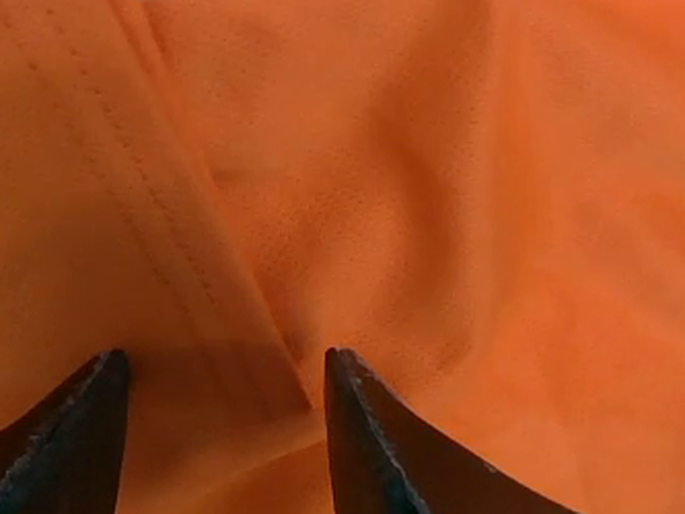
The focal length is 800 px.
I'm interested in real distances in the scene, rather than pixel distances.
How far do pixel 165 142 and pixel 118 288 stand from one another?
2.8cm

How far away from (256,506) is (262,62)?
91mm

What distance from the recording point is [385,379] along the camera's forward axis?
165 millimetres

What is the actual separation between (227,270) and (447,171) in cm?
4.6

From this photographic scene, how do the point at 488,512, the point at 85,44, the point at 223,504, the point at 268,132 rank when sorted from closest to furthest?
the point at 488,512 < the point at 85,44 < the point at 268,132 < the point at 223,504

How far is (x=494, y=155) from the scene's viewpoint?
0.512ft

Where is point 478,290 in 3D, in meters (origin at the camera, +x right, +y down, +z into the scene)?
(0.027, 0.007, 0.164)

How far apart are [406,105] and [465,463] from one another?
0.076 metres

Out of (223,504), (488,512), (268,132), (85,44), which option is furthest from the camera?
(223,504)

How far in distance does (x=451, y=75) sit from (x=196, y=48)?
0.156 feet

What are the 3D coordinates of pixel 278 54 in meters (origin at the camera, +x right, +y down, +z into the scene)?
(-0.011, -0.036, 0.139)

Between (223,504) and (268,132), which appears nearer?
(268,132)

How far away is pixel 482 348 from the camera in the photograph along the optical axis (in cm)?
17.4

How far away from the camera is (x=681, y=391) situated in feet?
0.682

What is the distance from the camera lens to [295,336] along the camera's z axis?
6.16 inches

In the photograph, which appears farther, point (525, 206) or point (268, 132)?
point (525, 206)

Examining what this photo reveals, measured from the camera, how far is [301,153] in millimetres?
148

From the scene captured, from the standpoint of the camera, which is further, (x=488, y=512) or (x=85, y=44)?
(x=85, y=44)

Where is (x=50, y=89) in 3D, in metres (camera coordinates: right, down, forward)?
(-0.047, -0.027, 0.123)

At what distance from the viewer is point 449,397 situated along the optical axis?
6.92 inches

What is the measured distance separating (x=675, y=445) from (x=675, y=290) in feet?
0.144

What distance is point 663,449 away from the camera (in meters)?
0.212

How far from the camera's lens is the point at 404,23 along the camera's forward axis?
146 mm
